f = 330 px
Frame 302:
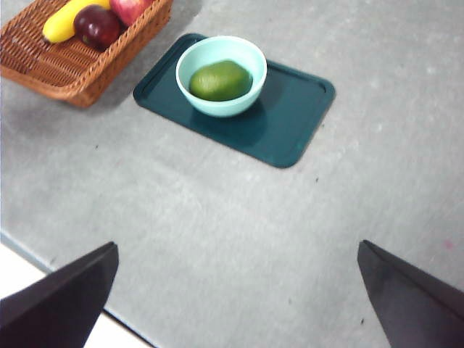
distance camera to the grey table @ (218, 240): 38.4 cm
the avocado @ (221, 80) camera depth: 42.6 cm
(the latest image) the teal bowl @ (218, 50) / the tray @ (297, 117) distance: 14.6 cm
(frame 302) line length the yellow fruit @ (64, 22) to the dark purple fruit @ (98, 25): 6.8 cm
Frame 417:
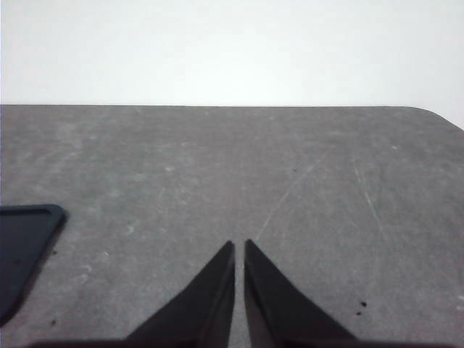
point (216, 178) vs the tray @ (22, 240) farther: Point (216, 178)
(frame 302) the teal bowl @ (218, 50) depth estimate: 46.4 cm
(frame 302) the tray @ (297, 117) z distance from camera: 45.9 cm
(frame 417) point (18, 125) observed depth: 59.8 cm
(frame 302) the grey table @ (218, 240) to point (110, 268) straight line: 27.1 cm
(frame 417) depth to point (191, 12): 64.5 cm
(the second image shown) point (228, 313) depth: 10.3 cm
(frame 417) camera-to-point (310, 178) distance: 48.2 cm
